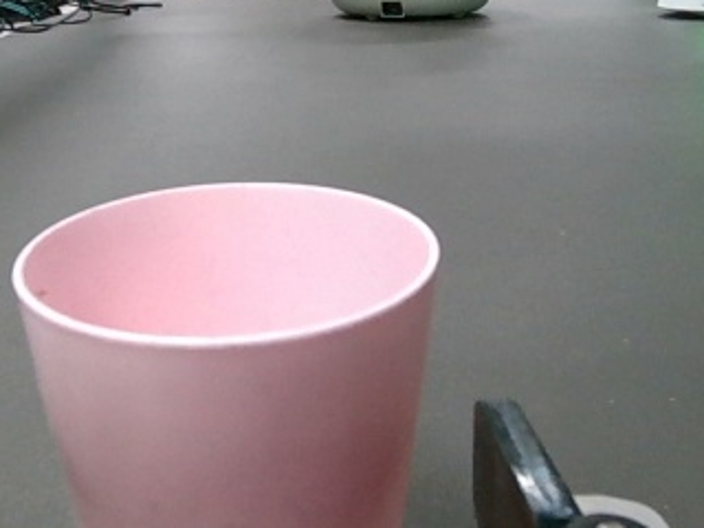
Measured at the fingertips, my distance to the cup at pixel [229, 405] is 5 cm.
